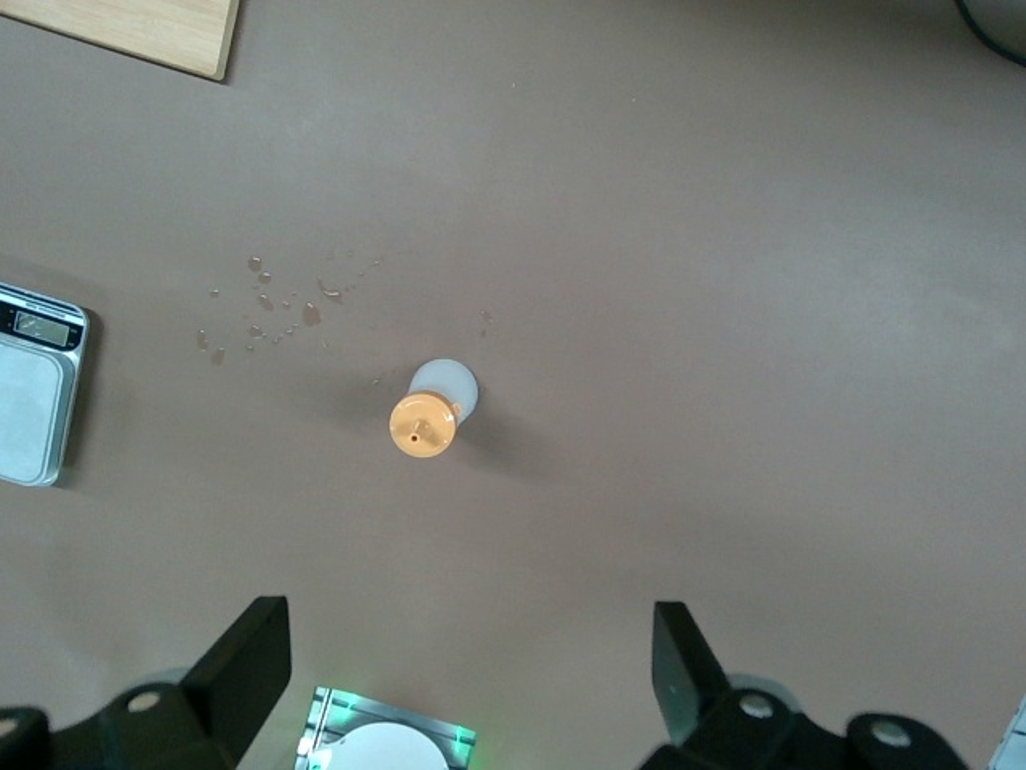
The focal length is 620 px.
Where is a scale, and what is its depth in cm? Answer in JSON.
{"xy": [44, 329], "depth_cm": 63.7}
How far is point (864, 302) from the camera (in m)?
0.63
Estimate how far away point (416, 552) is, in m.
0.69
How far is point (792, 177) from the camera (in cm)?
61.3
